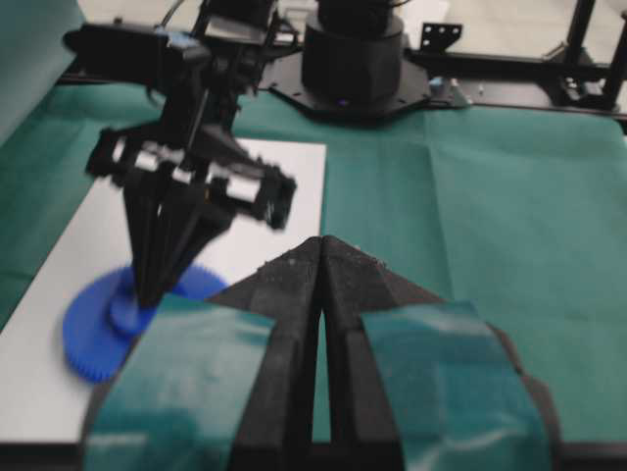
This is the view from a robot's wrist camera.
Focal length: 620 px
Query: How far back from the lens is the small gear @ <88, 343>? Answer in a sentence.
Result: The depth of the small gear @ <88, 343> is 38.2 centimeters.
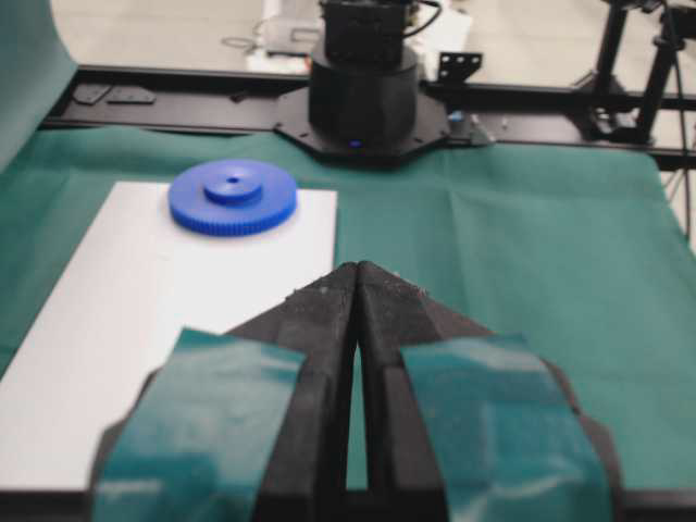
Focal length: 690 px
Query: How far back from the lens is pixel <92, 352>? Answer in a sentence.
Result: The depth of pixel <92, 352> is 44.9 centimeters.
